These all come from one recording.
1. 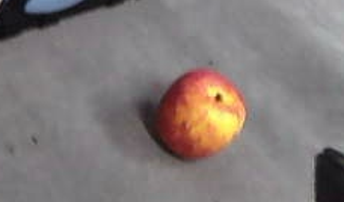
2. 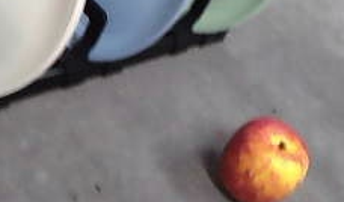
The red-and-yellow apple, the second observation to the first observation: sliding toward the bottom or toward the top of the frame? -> toward the top
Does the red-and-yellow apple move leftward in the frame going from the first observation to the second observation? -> no
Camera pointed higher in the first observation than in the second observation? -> no
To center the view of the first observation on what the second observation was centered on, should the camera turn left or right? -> left
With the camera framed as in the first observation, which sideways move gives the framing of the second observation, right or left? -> left
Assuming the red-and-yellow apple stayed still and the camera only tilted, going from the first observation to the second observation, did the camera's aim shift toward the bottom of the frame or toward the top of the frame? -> toward the top of the frame
